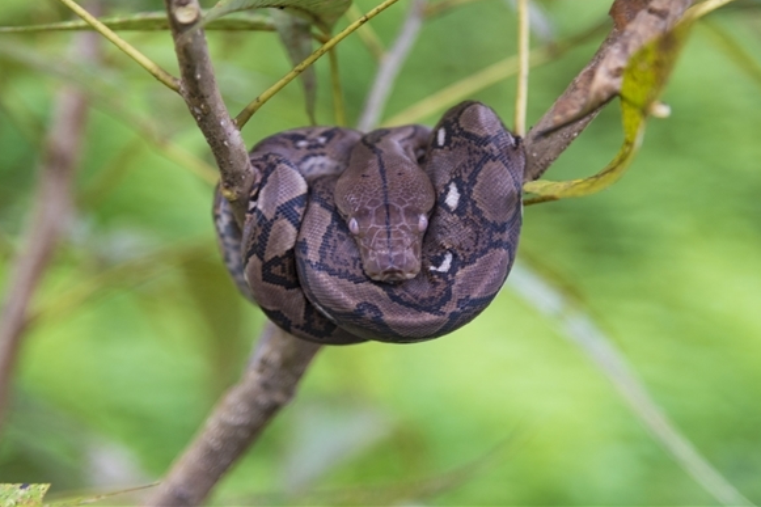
Can you tell how far the yellow-green leaf at (633, 117) is from the camera, in meters? Answer in a sentence.
The yellow-green leaf at (633, 117) sits 0.561m from the camera.
